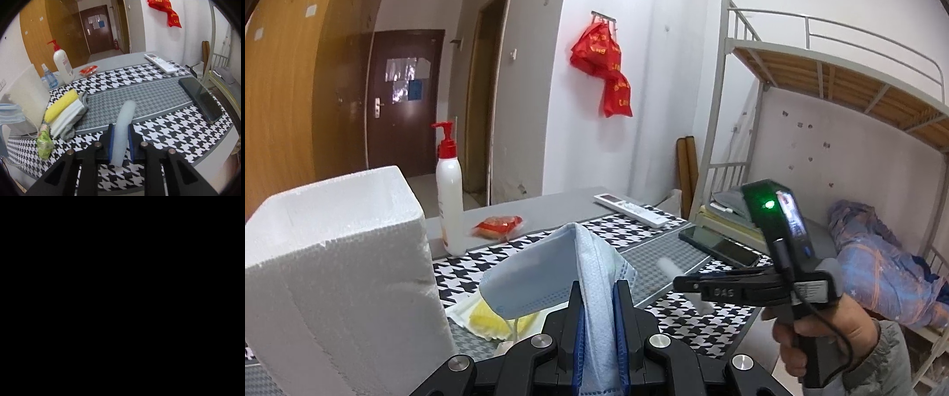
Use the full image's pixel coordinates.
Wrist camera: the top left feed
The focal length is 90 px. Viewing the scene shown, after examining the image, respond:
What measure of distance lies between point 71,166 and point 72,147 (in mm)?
128

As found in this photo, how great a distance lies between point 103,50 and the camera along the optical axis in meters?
3.32

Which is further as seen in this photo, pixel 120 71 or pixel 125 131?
pixel 120 71

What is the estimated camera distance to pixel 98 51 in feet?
10.79

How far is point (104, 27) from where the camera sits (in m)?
2.63

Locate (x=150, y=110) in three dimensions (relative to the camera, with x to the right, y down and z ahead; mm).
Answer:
(65, 16, 192)

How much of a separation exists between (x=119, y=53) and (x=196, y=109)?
3.09 m

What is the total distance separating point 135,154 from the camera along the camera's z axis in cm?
7.0

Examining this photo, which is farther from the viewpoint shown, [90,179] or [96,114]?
[96,114]

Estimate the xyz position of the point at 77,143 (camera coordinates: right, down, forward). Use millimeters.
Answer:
(-88, 82, 161)

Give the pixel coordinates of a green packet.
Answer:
(43, 144)

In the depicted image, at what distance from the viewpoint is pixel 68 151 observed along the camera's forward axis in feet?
0.21

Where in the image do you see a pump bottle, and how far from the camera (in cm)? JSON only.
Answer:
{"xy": [63, 64], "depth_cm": 27.9}

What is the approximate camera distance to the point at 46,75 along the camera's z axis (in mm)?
303

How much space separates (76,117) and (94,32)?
382.2 cm

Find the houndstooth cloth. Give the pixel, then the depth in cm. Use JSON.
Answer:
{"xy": [166, 128], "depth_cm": 15.7}

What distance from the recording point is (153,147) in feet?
0.24

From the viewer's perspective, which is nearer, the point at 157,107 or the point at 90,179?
the point at 90,179

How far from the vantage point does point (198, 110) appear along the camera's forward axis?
165 mm

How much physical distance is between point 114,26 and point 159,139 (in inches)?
154.20
